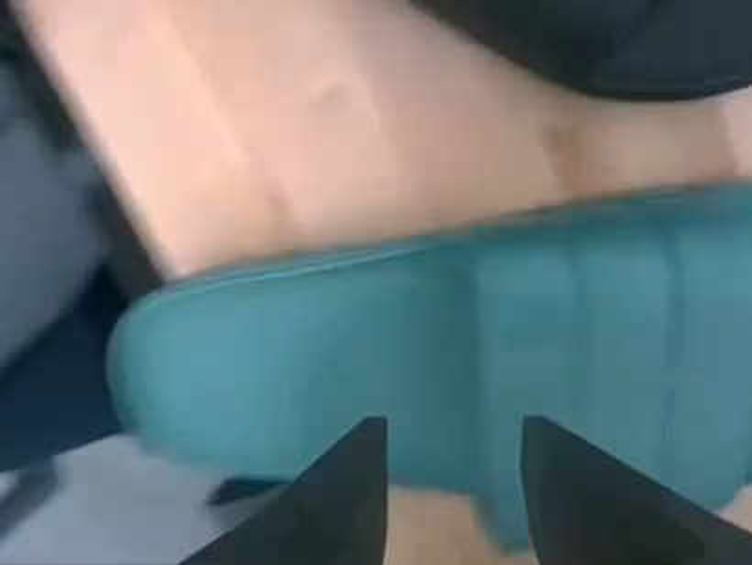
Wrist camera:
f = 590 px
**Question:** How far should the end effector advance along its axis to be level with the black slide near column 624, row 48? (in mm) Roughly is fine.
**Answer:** 71 mm

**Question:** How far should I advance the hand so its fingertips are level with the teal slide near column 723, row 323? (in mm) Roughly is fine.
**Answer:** 44 mm

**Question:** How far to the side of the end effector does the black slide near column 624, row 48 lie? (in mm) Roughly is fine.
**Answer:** Right 45 mm

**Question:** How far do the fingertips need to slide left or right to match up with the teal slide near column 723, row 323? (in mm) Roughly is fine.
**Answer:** Right 69 mm

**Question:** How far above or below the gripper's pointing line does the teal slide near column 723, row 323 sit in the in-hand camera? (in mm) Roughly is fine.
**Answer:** Up 6 mm

